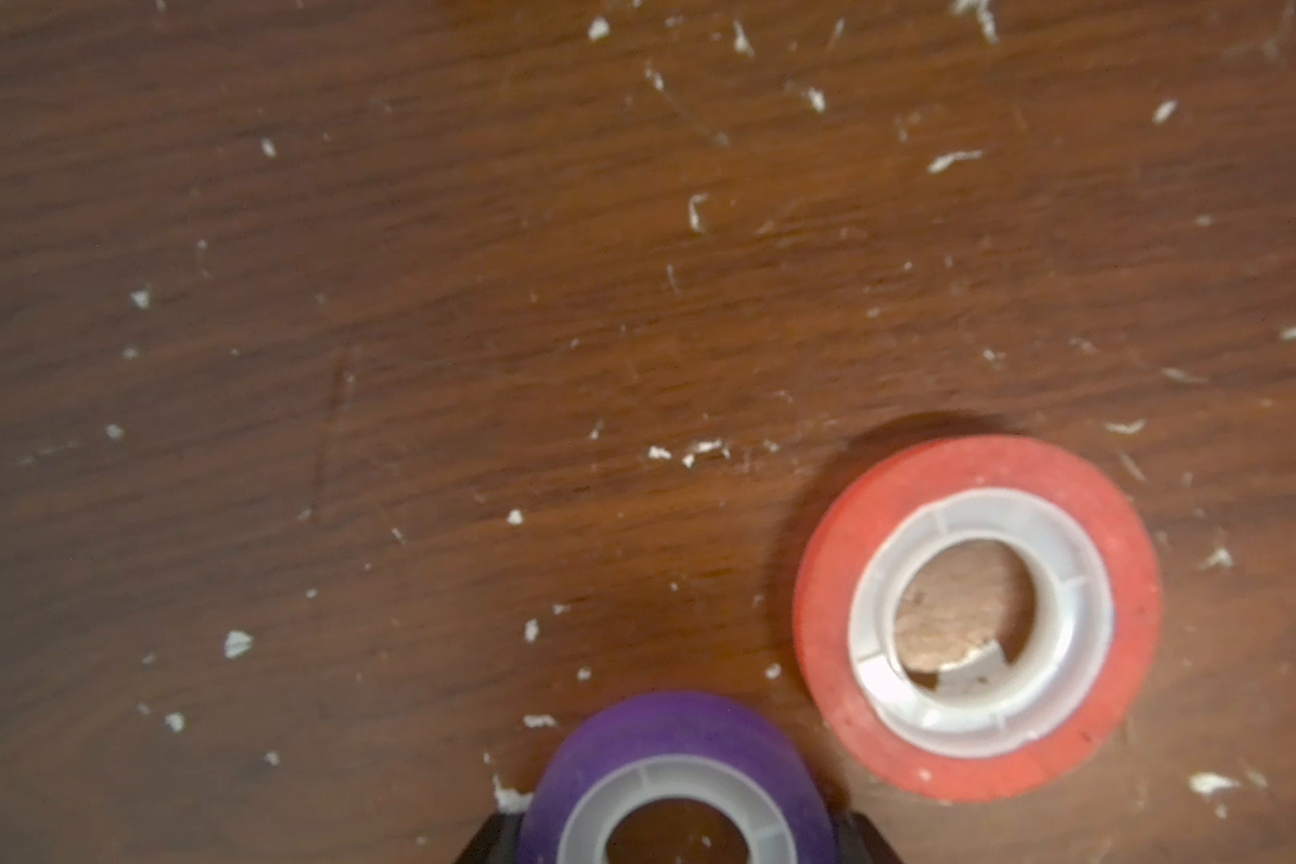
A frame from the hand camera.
### With respect to the image's vertical axis, is the orange-red tape roll seen at (945, 468) displaced down or up from the purple roll seen at (667, 745)?
up

### The purple roll seen at (667, 745): which way does the orange-red tape roll seen at (945, 468) have to move to get there, right or left?
left

### Is the orange-red tape roll seen at (945, 468) too wide for gripper fingers that max out at 10 cm? Write 1 for yes and 0 for no.
0

